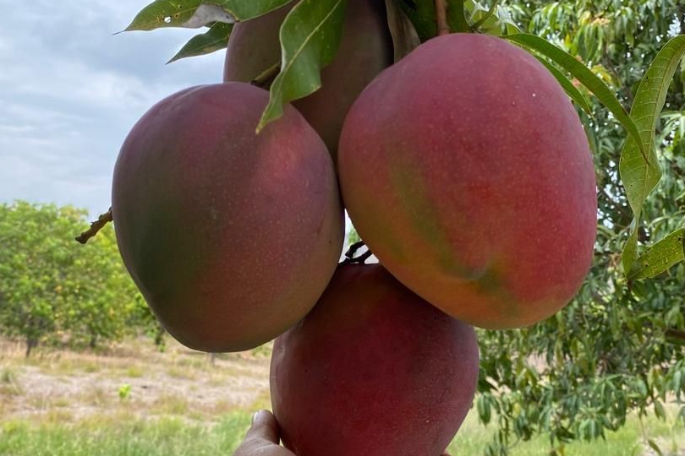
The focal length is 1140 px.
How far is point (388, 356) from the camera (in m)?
0.512
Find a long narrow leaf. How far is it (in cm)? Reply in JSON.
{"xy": [645, 123], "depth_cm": 60.8}
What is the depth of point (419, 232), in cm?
45.3
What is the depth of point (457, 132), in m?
0.444
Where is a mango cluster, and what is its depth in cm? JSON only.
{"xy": [412, 199], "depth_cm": 44.8}
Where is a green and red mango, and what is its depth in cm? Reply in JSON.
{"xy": [473, 181], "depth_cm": 44.3}
